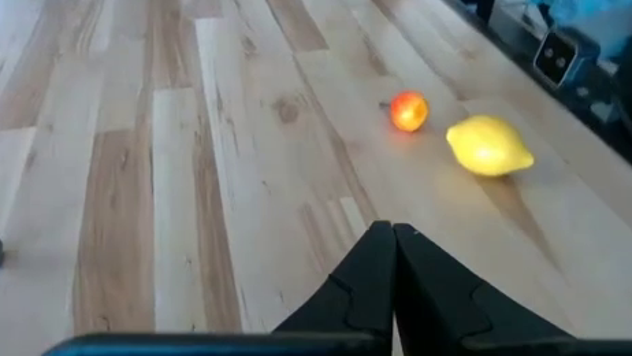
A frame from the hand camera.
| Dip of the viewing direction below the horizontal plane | 44° |
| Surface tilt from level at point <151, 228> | 0° |
